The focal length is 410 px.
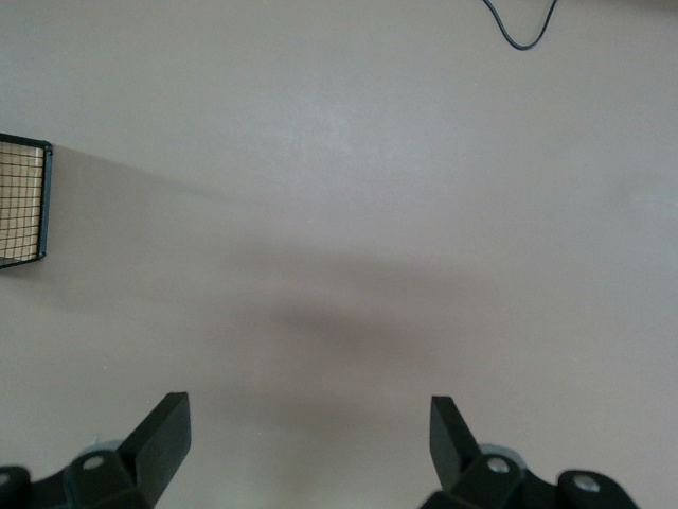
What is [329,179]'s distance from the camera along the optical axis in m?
0.540

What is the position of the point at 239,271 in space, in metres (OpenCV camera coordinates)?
(-0.139, 0.022, 0.561)

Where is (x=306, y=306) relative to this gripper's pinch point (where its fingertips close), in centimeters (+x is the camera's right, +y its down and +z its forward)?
(-3.8, 1.1, 40.5)

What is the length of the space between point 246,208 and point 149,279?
16.9 cm

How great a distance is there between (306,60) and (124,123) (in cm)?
25.1

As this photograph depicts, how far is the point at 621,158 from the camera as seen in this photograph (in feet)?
1.742

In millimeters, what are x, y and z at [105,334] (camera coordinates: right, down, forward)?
(-337, 112, 580)

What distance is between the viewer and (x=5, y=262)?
1.658ft

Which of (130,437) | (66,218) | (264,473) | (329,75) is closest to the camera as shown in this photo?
(130,437)

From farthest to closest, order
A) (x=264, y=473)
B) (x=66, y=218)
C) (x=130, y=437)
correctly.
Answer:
1. (x=264, y=473)
2. (x=66, y=218)
3. (x=130, y=437)

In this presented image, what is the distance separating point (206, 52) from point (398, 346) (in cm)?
46.4

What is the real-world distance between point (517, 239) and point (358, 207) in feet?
0.716

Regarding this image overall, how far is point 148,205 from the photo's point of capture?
1.800ft

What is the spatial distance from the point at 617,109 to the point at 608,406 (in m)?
0.413

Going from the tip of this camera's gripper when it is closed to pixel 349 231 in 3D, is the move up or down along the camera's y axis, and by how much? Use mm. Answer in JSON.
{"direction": "up", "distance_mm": 92}

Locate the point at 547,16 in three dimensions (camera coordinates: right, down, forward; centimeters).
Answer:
(25.6, -29.8, 50.5)

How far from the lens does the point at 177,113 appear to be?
0.529 m

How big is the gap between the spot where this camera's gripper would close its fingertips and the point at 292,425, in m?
0.478

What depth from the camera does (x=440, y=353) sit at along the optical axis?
1.895ft

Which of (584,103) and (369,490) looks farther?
(369,490)

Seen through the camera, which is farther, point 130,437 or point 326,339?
point 326,339

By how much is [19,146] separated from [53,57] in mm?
125

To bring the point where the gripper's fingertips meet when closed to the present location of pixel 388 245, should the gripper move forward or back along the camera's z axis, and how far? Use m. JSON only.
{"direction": "forward", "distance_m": 0.389}

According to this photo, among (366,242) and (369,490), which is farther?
(369,490)

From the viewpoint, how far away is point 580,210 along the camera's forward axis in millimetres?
543

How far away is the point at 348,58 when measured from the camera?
20.31 inches

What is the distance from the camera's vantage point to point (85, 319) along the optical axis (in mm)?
577
